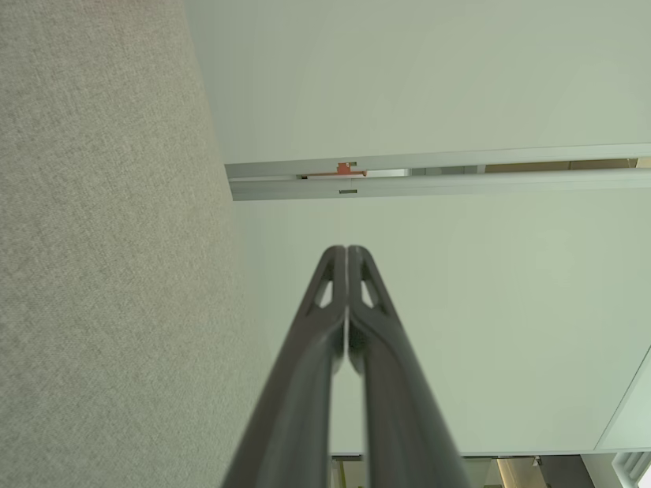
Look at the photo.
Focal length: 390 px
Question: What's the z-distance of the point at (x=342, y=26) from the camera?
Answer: 60.3 centimetres

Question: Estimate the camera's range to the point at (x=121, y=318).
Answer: 22.5 centimetres

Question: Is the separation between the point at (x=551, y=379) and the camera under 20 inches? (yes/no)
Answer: No

